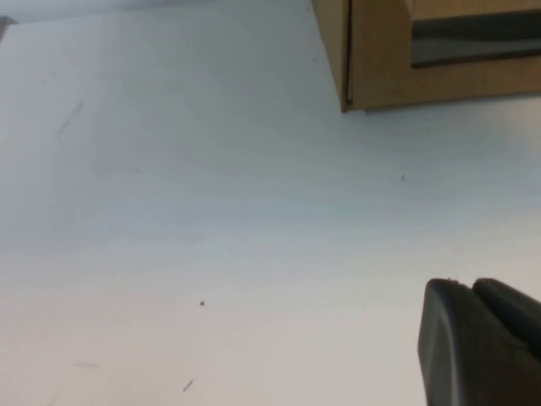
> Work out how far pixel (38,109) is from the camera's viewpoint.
20.2in.
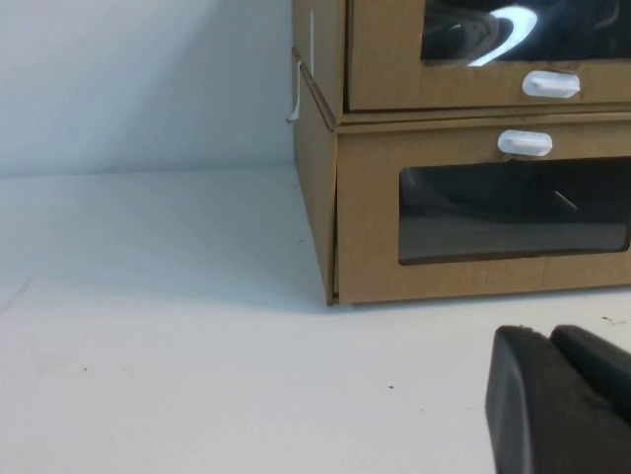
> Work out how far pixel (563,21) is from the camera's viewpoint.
15.4in.
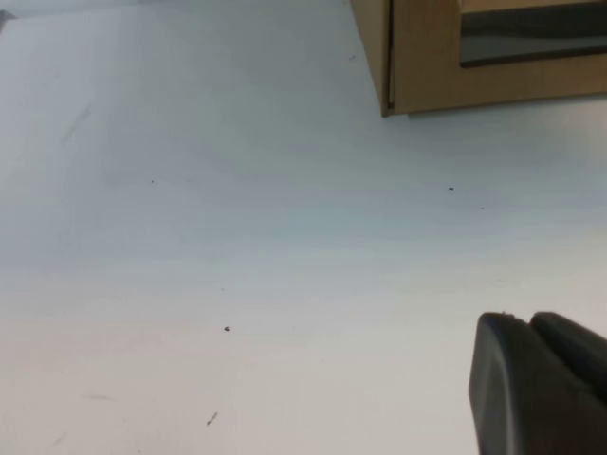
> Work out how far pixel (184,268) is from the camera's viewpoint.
13.5in.
